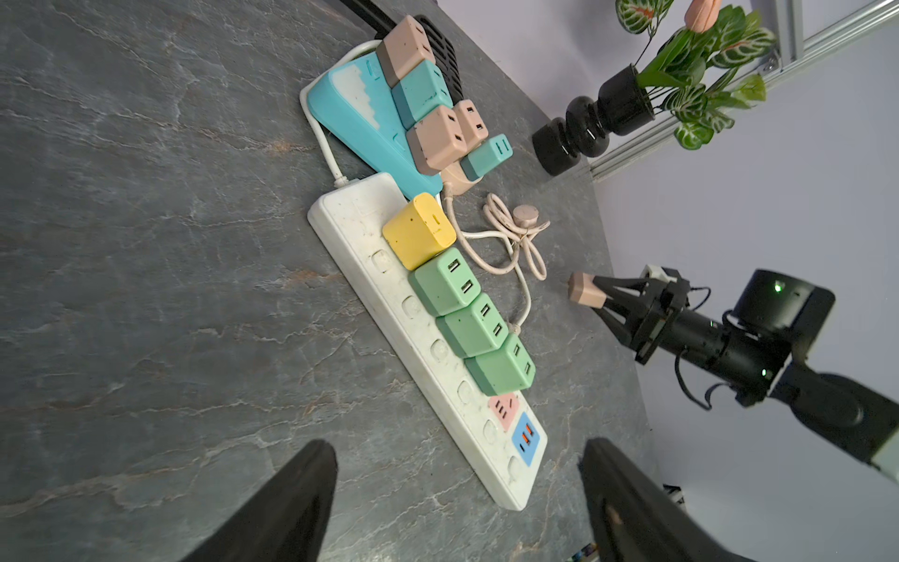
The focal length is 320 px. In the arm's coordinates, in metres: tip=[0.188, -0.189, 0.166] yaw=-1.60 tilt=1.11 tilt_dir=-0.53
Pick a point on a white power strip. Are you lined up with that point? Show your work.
White power strip: at (351, 213)
Spot straight below the gripper: (282, 444)
Offset right in the image: about 0.008 m
Offset up in the image: about 0.149 m
Image right, in the arm's axes = (cos(yaw), sin(yaw)) = (cos(-1.60), sin(-1.60)) = (-0.029, -1.000)
Image up, in the arm's axes = (-sin(yaw), cos(yaw)) = (1.000, -0.029)
Move = offset right * image right + offset up * image up = 0.008 * (-0.029, -1.000) + 0.149 * (1.000, -0.029) = (0.149, -0.012) m
Goal = tip + move = (0.188, -0.189) + (0.149, -0.012) = (0.337, -0.201) m
Distance to move = sqrt(0.149^2 + (-0.012)^2) = 0.149 m
Lined up (within 0.02 m)? 0.149 >= 0.02, so no
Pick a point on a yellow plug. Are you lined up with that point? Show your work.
Yellow plug: at (419, 232)
Spot straight below the gripper: (282, 444)
Offset right in the image: about 0.047 m
Offset up in the image: about 0.132 m
Image right, in the arm's axes = (cos(yaw), sin(yaw)) = (cos(-1.60), sin(-1.60)) = (-0.029, -1.000)
Image up, in the arm's axes = (-sin(yaw), cos(yaw)) = (1.000, -0.029)
Move = offset right * image right + offset up * image up = 0.047 * (-0.029, -1.000) + 0.132 * (1.000, -0.029) = (0.131, -0.051) m
Goal = tip + move = (0.188, -0.189) + (0.131, -0.051) = (0.319, -0.240) m
Distance to move = sqrt(0.131^2 + (-0.051)^2) = 0.141 m
Lined up (within 0.02 m)? 0.141 >= 0.02, so no
